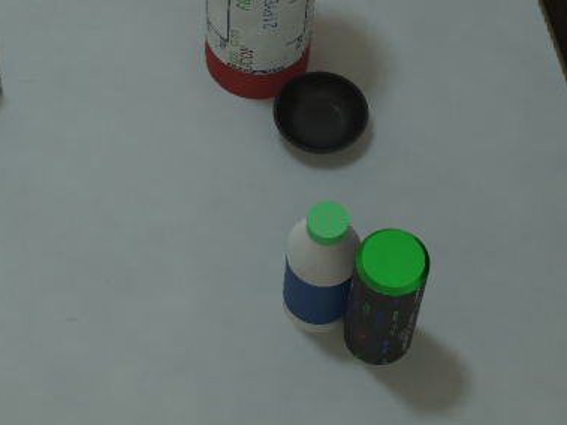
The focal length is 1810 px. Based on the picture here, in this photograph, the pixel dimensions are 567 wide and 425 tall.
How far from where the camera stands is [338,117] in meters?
1.503

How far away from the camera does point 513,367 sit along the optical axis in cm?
140.9

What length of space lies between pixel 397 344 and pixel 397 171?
0.175 metres

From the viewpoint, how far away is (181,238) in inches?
57.03

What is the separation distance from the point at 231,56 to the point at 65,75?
0.151m

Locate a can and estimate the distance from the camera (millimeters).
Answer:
(385, 295), 1291 millimeters

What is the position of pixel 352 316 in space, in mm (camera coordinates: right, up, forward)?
(51, -77, 1357)

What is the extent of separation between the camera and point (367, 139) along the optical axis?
1.499m

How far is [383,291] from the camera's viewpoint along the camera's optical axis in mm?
1289

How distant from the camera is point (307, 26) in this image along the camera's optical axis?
1456mm

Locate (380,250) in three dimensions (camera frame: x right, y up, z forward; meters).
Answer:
(0.069, -0.027, 1.301)

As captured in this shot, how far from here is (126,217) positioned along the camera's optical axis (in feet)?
4.775

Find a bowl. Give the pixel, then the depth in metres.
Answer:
(320, 112), 1.504 metres

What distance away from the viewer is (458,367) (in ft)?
4.617
